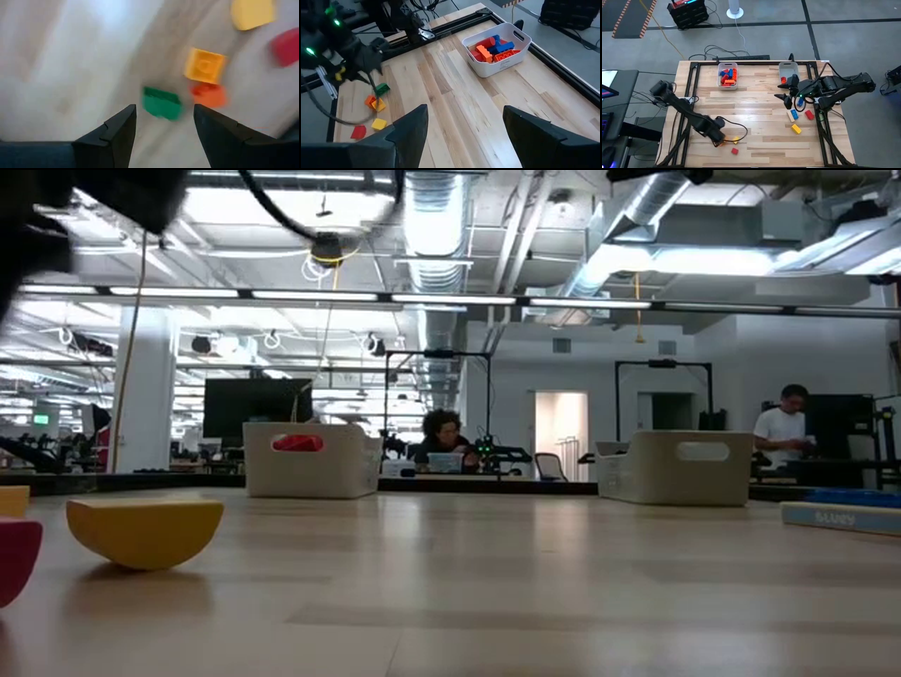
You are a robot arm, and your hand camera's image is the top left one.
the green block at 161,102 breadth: 3.3 centimeters
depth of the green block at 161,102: 17.3 centimeters
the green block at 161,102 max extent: 4.7 centimeters
